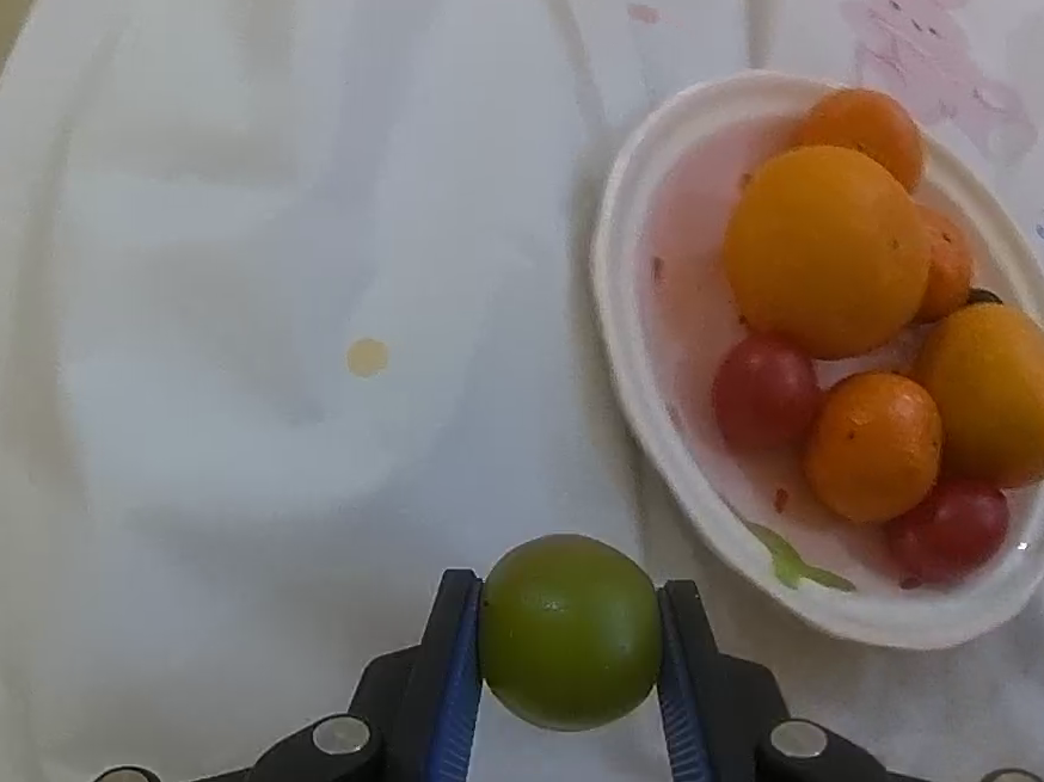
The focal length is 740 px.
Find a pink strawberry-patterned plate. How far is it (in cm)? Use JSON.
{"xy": [664, 301], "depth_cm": 21.2}
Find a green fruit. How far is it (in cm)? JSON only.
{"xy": [571, 625], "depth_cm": 10.5}
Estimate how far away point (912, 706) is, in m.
0.196
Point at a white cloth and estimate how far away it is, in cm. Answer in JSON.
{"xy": [345, 42], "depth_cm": 18.7}
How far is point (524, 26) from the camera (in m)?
0.224
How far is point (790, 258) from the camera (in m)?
0.187
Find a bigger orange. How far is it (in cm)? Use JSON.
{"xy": [823, 252], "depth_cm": 18.3}
